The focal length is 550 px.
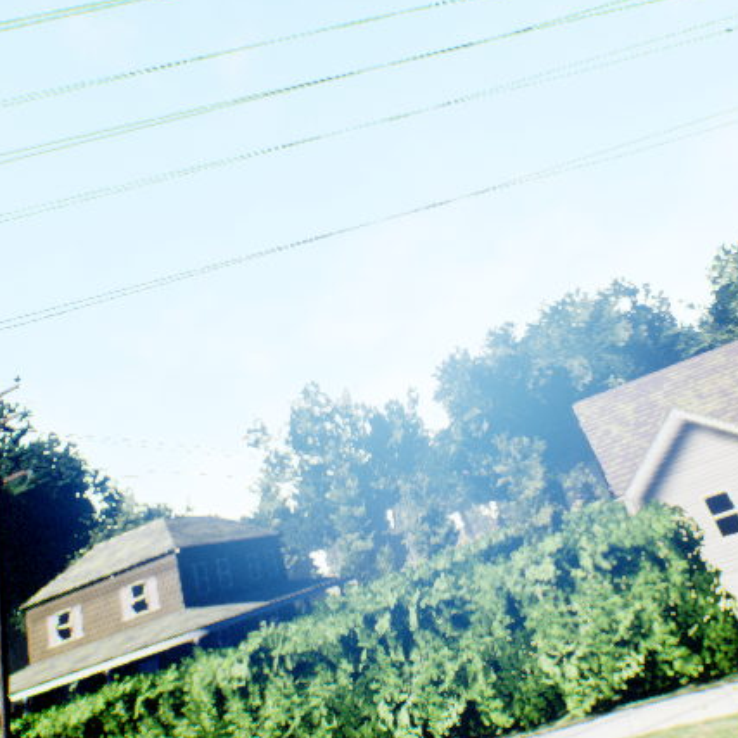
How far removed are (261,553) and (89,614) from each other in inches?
385

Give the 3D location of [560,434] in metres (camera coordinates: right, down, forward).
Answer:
(22.80, 7.64, 64.42)

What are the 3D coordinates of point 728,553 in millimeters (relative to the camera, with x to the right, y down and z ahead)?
(12307, 6278, 18530)

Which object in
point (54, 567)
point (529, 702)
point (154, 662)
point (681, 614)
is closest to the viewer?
point (681, 614)

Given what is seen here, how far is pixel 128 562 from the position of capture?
30.9 m

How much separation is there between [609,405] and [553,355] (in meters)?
44.8

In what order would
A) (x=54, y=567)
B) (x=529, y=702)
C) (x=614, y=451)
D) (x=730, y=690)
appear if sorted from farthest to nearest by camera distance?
(x=54, y=567), (x=614, y=451), (x=529, y=702), (x=730, y=690)

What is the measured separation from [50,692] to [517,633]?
98.2 ft

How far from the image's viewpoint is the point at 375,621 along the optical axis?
12.8m

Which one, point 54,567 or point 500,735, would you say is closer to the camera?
point 500,735

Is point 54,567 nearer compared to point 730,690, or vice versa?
point 730,690

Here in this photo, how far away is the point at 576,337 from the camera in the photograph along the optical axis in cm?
6766

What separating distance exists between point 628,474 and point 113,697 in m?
17.7

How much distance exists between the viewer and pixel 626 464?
828 inches

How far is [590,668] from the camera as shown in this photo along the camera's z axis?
36.4ft

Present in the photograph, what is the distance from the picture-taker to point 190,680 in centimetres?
1379

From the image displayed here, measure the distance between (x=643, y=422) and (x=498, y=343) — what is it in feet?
129

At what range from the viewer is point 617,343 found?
6336 centimetres

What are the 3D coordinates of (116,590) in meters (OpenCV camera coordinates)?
(-13.19, 11.60, 30.86)

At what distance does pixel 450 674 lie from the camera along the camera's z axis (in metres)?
11.8

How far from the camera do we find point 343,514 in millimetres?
74910

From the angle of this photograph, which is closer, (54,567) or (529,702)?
(529,702)

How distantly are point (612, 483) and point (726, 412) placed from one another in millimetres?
5296
